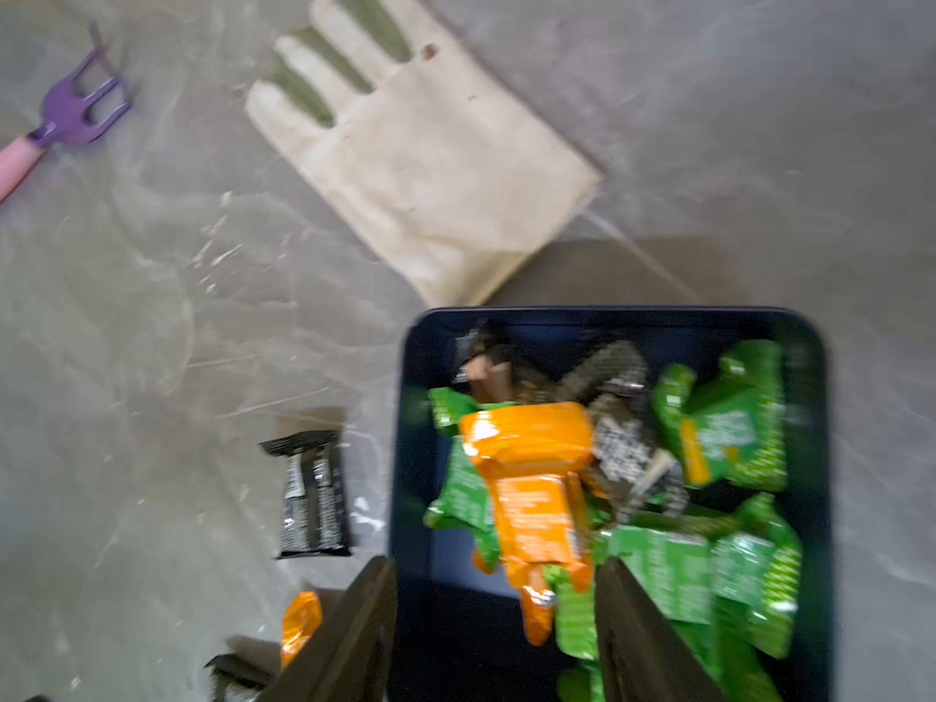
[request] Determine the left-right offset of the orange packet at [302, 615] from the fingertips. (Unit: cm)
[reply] left 11.8
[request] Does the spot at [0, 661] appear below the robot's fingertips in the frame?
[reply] yes
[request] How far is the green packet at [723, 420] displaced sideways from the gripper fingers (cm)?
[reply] right 10.6
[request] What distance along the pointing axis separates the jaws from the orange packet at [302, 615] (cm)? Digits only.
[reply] 9.1
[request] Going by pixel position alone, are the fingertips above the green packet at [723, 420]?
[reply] no
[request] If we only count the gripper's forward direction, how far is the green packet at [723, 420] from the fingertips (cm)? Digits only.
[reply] 8.4
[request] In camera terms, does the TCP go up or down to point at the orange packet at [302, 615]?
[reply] down
